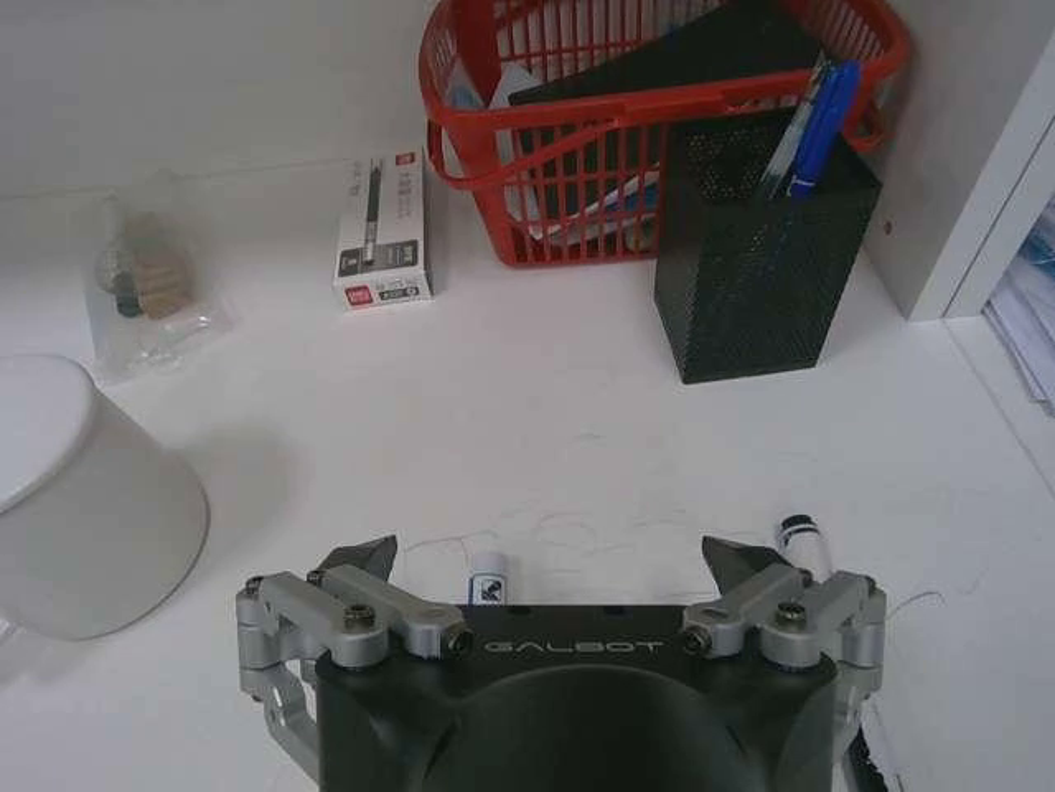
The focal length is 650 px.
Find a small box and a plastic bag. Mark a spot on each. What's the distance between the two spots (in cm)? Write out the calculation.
Small box: pixel (383, 263), depth ≈ 39.4 cm
Plastic bag: pixel (152, 312), depth ≈ 40.8 cm
Difference across the image ≈ 15.3 cm
Depth difference = 40.8 − 39.4 = 1.4 cm
Straight-line distance = √(difference across the image² + depth difference²) = √(15.3² + 1.4²) = 15.4 cm
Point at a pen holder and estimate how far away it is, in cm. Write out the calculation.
Pixel: (752, 271)
Edge pixels: (660, 240), (854, 258)
Size in pixels = √((854 − 660)² + (258 − 240)²) = 195 px
Real size ≈ 9.1 cm
Depth = focal length × real size ÷ size in pixels = 650 × 9.1 ÷ 195 = 30.3 cm
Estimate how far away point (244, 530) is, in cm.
31.2
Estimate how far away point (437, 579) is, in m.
0.29
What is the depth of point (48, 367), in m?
0.26
